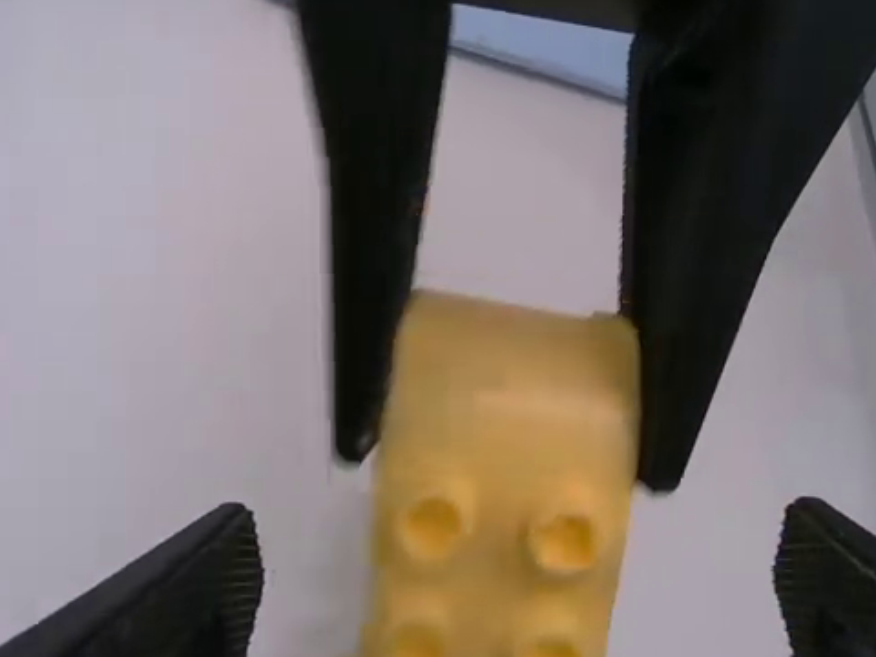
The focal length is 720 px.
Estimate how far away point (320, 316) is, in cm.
35.2
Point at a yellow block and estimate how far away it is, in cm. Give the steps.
Location: (508, 433)
Opposite edges: (377, 483), (629, 511)
Apparent span = √((629 − 377)² + (511 − 483)²) = 254 px
True span ≈ 3.1 cm
Distance = focal length × true span / apparent span = 720 × 3.1 / 254 = 8.8 cm
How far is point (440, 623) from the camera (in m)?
0.086
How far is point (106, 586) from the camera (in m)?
0.068
